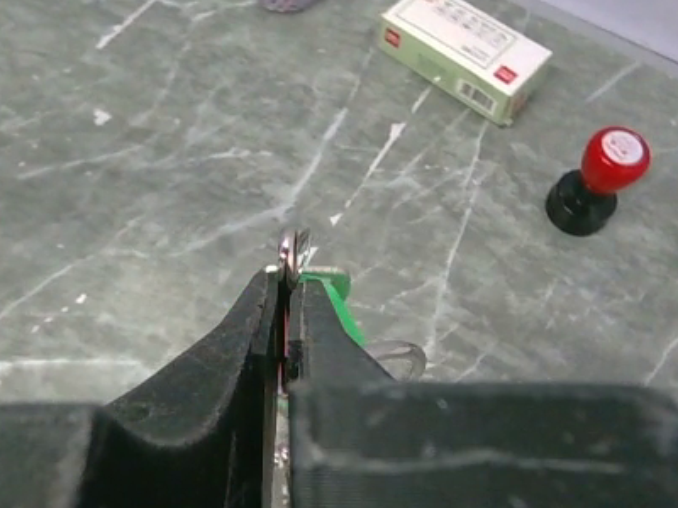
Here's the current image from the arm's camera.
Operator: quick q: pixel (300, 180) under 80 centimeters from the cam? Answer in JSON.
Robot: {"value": true}
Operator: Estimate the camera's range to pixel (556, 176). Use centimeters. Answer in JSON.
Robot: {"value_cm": 46.0}
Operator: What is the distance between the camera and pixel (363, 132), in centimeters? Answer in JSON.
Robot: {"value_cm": 46.5}
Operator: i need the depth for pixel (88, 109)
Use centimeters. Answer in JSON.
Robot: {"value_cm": 45.8}
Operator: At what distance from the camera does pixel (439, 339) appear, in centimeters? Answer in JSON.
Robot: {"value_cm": 40.5}
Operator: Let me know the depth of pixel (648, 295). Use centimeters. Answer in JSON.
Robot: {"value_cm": 42.7}
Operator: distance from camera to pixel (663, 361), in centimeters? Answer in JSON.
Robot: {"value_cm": 40.9}
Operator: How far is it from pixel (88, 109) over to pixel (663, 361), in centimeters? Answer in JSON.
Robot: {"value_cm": 40.9}
